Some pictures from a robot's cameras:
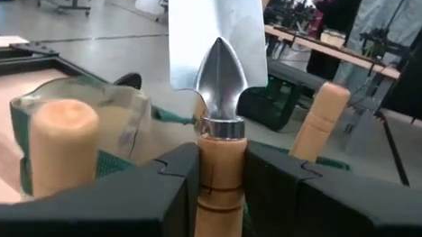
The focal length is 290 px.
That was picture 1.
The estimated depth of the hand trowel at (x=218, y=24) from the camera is 0.4 feet.
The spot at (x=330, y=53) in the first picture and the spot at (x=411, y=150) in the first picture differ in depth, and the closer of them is the spot at (x=330, y=53) in the first picture.
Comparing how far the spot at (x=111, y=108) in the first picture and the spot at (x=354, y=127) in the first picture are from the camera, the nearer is the spot at (x=111, y=108) in the first picture.
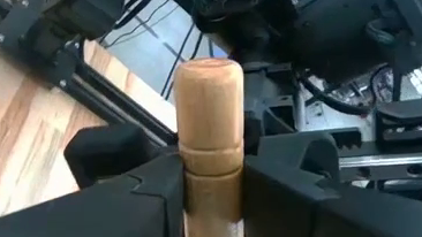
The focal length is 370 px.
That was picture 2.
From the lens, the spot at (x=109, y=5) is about 1.6 feet away.
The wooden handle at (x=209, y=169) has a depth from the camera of 0.3 feet.
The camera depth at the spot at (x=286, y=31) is 0.8 feet.
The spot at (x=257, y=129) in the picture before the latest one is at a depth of 8.8 feet.
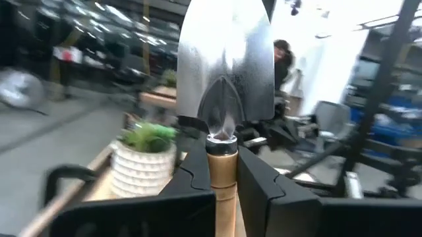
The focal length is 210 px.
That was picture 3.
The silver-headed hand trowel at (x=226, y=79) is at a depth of 0.3 feet.
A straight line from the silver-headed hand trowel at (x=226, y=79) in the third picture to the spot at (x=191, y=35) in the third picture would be 0.1 feet long.
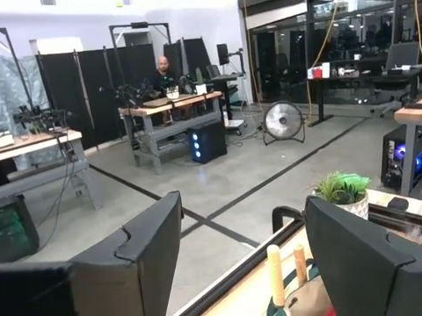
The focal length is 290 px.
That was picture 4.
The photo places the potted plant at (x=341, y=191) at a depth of 2.2 feet.
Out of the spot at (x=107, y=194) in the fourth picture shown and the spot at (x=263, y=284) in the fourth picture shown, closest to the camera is the spot at (x=263, y=284) in the fourth picture shown.
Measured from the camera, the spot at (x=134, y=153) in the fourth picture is 12.7 feet away.
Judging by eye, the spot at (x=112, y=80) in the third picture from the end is 2.3 feet from the camera.
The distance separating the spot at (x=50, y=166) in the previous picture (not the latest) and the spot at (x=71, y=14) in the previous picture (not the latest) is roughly 11.5 feet.
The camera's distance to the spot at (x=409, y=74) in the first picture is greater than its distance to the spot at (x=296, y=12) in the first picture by 3.7 feet.
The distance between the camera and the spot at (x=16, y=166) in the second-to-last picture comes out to 6.2 feet.
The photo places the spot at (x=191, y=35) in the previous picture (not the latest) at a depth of 0.3 feet.
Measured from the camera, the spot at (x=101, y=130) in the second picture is 0.6 feet away.
